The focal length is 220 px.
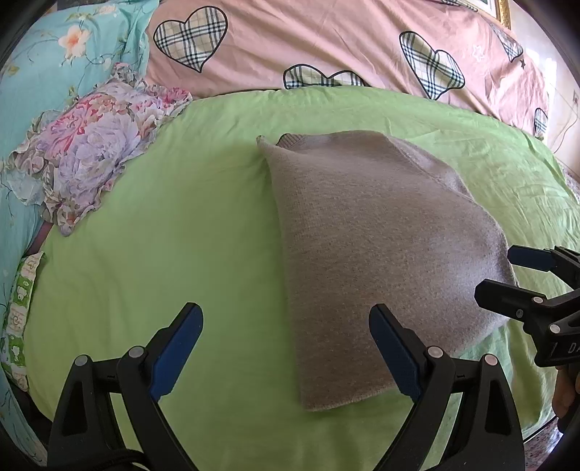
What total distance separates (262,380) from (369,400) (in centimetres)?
8.2

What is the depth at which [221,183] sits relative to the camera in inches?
11.19

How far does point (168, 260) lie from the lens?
0.713 ft

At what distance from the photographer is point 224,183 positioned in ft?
0.931

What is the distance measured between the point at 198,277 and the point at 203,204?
0.333 feet

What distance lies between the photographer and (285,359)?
15.5 centimetres

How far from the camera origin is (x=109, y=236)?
24.4 cm

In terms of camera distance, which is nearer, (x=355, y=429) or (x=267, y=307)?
(x=355, y=429)

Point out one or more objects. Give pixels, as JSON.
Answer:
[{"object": "floral pillow", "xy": [90, 145]}, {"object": "pink quilt", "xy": [325, 46]}, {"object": "teal quilt", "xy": [43, 54]}]

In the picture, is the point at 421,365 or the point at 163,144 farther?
the point at 163,144

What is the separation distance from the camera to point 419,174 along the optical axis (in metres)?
0.214

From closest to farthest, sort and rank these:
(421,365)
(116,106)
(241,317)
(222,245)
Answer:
(421,365), (241,317), (222,245), (116,106)

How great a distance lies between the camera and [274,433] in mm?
118

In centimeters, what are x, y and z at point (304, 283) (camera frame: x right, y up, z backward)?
(1.3, -2.7, -15.6)

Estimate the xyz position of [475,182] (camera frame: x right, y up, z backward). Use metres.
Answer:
(0.340, 0.112, -0.286)

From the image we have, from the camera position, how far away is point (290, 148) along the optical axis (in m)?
0.295

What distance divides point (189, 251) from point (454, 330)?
25.6 cm

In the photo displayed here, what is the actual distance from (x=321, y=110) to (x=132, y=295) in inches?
17.44
